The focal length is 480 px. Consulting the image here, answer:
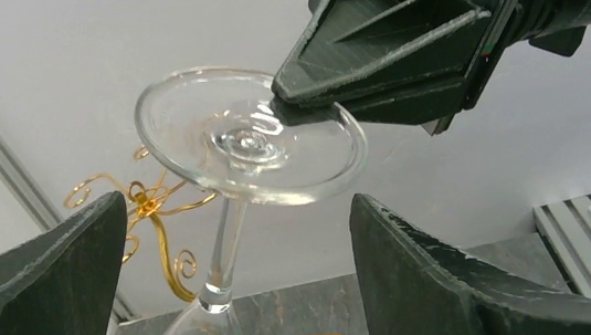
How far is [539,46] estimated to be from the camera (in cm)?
27.6

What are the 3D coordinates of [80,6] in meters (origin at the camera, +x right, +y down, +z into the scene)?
(-0.280, -0.210, 0.586)

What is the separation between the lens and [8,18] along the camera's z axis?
0.598 meters

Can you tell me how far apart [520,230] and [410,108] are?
608 millimetres

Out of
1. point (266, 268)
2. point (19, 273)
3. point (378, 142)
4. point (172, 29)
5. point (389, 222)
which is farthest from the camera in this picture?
point (266, 268)

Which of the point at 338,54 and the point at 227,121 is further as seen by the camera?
the point at 338,54

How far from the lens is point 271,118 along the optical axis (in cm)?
14.4

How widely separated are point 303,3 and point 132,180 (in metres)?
0.382

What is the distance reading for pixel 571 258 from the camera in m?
0.640

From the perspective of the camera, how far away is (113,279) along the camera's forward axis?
0.132m

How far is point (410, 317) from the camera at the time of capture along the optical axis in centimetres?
10.2

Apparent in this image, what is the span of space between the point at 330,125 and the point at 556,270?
59.5cm

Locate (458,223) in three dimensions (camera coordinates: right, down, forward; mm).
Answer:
(240, 83, 742)

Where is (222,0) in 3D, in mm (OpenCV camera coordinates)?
(-91, -207, 577)

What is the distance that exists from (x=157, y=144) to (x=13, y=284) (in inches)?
1.95

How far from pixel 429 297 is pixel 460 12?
124 mm

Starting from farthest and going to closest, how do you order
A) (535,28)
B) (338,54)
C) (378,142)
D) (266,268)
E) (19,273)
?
(266,268) > (378,142) > (535,28) > (338,54) > (19,273)

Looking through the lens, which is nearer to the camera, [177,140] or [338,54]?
[177,140]

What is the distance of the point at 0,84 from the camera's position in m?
0.653

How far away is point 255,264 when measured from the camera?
0.804m

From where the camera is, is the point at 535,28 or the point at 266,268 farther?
the point at 266,268

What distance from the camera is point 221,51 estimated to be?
2.013ft

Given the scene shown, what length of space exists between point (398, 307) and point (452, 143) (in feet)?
1.964
